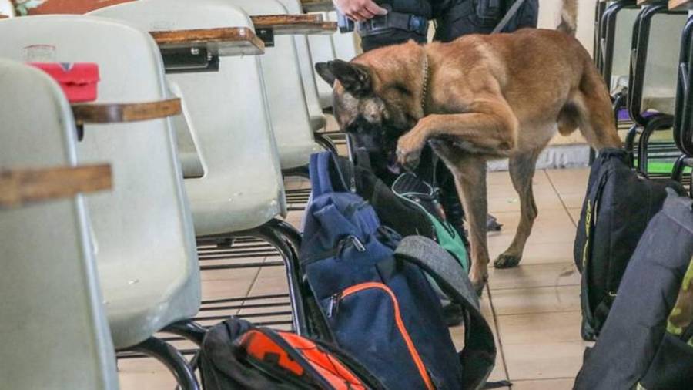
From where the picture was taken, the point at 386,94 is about 4.12 m away.
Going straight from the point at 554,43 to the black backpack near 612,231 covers 1.24 m.
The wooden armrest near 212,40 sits 2.81 m from the camera.
